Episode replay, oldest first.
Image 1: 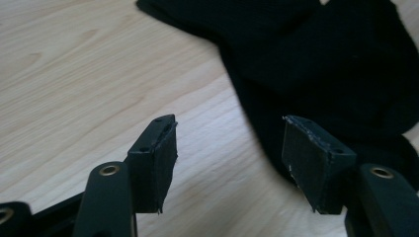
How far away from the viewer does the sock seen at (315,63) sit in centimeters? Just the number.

14.6

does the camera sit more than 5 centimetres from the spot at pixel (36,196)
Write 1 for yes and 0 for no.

1

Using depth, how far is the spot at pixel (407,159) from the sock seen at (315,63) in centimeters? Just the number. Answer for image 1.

7.5

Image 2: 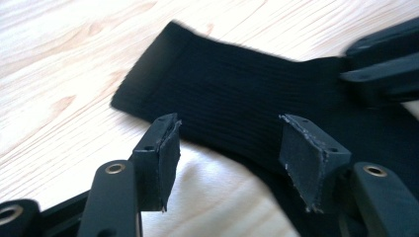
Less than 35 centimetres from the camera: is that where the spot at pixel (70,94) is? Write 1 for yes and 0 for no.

1

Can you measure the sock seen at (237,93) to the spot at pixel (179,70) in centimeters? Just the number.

4.5

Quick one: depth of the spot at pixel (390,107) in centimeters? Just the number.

11.1

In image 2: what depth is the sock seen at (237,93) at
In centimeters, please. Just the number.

12.7

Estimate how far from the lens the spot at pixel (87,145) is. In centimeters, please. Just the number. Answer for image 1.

13.5

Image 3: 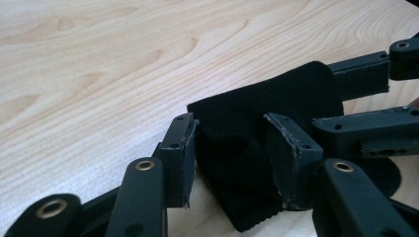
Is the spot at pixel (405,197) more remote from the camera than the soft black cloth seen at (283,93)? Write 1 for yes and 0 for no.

1

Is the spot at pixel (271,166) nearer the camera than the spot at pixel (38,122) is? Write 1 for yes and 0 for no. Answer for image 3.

1

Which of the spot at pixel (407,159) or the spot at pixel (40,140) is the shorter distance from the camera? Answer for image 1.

spot at pixel (407,159)

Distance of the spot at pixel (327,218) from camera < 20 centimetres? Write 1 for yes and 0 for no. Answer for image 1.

1

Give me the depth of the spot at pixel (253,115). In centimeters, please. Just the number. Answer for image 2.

11.6

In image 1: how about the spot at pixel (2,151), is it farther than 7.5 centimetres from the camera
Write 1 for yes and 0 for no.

1

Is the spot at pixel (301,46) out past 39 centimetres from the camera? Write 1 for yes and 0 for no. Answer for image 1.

0

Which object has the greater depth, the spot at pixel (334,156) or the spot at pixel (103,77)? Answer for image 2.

spot at pixel (103,77)

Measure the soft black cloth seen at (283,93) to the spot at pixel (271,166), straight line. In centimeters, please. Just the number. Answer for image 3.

3.4

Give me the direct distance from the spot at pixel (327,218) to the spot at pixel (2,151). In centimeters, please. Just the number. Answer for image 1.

19.5

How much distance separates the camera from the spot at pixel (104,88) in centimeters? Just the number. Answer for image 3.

13.5

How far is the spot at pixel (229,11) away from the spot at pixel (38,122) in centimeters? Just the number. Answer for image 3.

18.4

